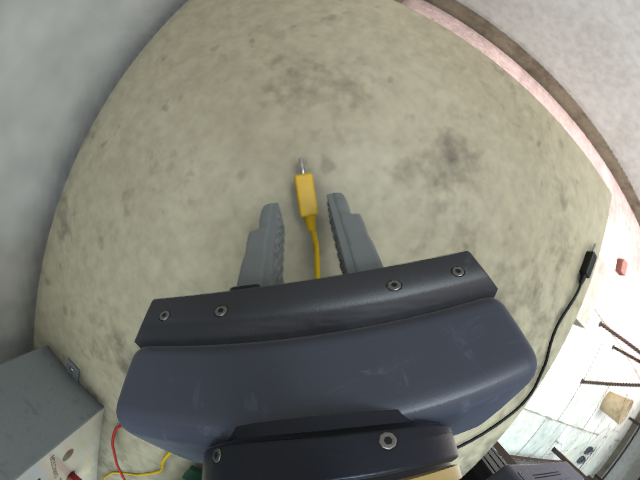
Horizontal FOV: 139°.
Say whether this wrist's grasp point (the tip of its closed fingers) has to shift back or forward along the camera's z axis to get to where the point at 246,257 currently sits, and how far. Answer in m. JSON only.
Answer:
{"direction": "back", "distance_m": 0.049}

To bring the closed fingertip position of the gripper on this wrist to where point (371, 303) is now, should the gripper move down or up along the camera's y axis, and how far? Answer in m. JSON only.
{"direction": "down", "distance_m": 0.034}

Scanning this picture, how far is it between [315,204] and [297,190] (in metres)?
0.016

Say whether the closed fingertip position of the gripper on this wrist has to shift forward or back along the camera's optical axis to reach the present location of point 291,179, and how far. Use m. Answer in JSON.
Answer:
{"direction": "forward", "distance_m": 0.030}

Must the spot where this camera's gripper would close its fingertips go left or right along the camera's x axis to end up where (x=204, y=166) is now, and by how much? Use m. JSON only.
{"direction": "left", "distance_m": 0.083}

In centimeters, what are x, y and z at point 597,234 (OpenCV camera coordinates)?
(33.6, -0.7, 19.4)

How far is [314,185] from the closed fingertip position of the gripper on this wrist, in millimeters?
38

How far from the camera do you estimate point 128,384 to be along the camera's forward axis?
5.0 cm

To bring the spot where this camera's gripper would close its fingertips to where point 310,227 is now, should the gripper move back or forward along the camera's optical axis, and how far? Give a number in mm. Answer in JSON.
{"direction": "forward", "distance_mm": 21}

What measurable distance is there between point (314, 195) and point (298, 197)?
11mm

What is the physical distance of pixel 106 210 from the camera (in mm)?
192

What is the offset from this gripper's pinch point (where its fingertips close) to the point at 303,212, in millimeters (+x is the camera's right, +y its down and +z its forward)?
(-2, -2, 17)

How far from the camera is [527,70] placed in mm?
984

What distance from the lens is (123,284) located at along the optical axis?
0.635 feet

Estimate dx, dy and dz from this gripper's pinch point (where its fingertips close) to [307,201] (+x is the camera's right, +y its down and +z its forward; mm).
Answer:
(1, -9, 17)

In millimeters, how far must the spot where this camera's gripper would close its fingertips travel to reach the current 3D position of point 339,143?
68

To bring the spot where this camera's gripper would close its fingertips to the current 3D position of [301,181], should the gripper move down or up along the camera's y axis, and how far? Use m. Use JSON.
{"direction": "up", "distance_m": 0.023}

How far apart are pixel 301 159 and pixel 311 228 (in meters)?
0.050

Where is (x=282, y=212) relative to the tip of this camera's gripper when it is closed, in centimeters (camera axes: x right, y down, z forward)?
(-1.8, -0.3, 3.0)

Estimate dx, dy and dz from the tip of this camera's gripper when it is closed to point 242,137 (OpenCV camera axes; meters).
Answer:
(-0.052, -0.063, 0.029)
